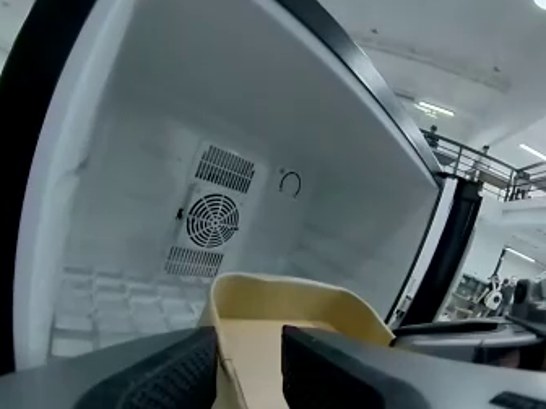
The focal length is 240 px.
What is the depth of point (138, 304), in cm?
23.3
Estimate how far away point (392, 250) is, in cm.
30.5
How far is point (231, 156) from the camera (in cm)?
34.4
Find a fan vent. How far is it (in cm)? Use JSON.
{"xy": [221, 166], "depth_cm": 34.0}
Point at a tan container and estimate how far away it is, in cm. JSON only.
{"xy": [254, 377], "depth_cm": 12.6}
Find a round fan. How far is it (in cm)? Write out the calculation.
Position in the image: (212, 224)
Opposite edges: (212, 193), (212, 247)
Apparent size = 247 - 193 = 54 px
Physical size ≈ 8.0 cm
Distance from the camera = focal length × physical size / apparent size = 240 × 8.0 / 54 = 35.6 cm
